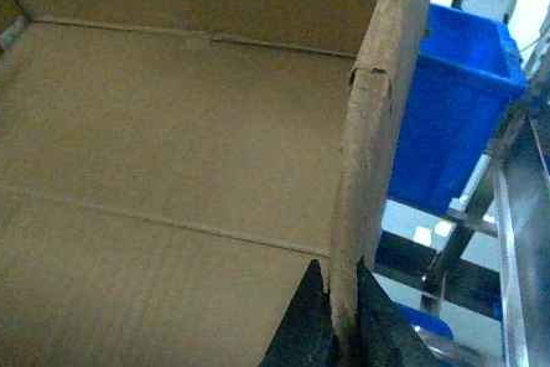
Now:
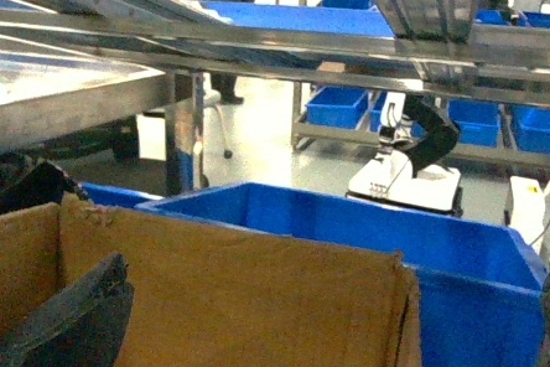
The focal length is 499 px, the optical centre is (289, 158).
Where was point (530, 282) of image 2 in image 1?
[504, 71]
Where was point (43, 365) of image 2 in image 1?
on the gripper
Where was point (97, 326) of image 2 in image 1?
on the gripper
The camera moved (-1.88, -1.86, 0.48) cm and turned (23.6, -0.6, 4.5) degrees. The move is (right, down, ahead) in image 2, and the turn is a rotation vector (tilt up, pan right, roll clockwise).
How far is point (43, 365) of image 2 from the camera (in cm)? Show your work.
Same point in image 1: it moves with the camera, so can't triangulate
Estimated depth ≈ 7.0 cm
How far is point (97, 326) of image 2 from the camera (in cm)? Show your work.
Same point in image 1: it moves with the camera, so can't triangulate
Estimated depth ≈ 8.4 cm
